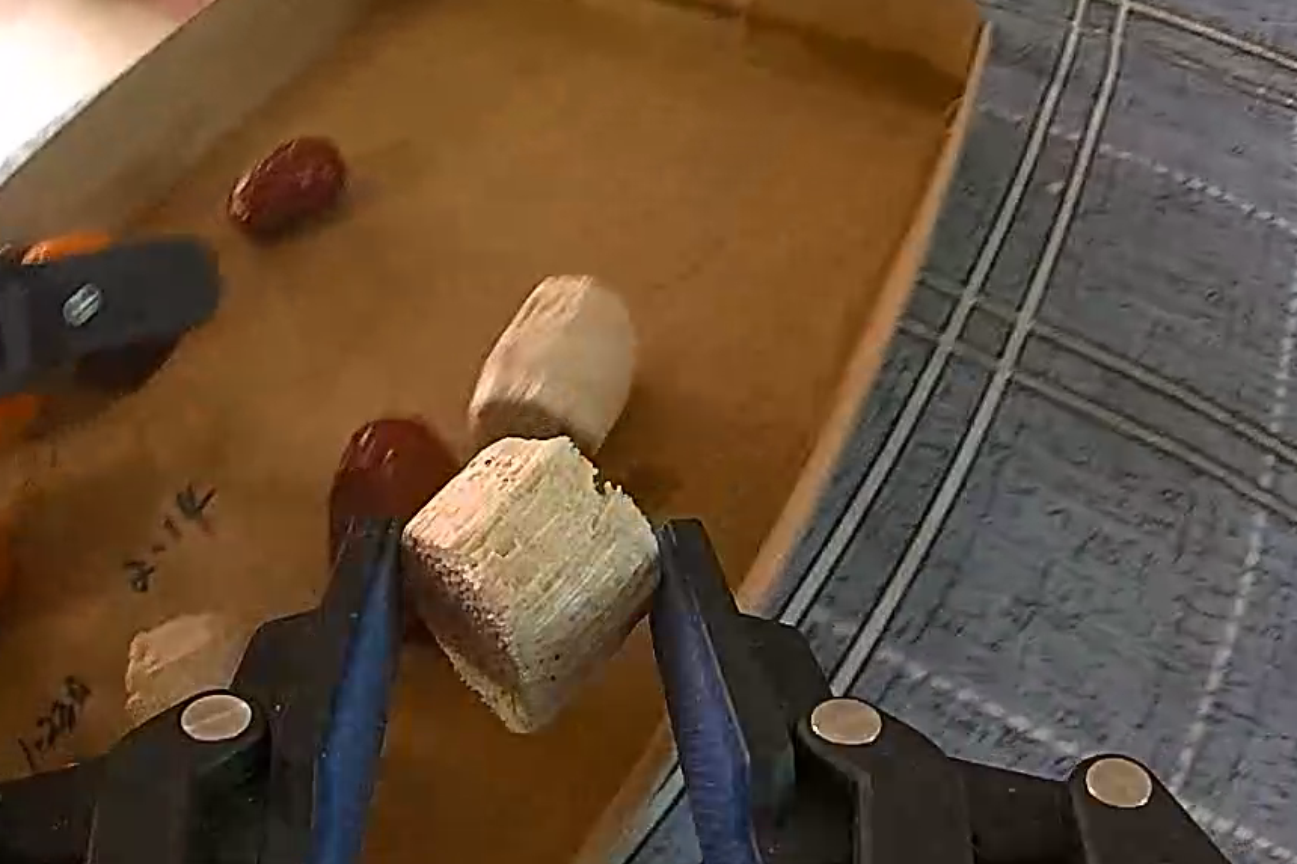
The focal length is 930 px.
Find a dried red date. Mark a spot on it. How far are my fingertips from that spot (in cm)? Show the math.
Where the fingertips would meet: at (525, 559), depth ≈ 12.9 cm
Dried red date: at (302, 177), depth ≈ 22.9 cm
Forward = object depth - fingertip depth = 22.9 - 12.9 = 10.0 cm
Right of the fingertips ≈ -5.6 cm
Down from the fingertips ≈ -6.8 cm
Total distance = sqrt(forward^2 + right^2 + down^2) = sqrt(10.0^2 + (-5.6)^2 + (-6.8)^2) = 13.3 cm
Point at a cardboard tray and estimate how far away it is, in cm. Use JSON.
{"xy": [721, 128], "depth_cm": 24.0}
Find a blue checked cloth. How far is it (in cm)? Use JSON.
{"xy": [1266, 456], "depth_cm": 15.6}
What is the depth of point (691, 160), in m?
0.23
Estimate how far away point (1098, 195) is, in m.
0.21
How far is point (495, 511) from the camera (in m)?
0.11
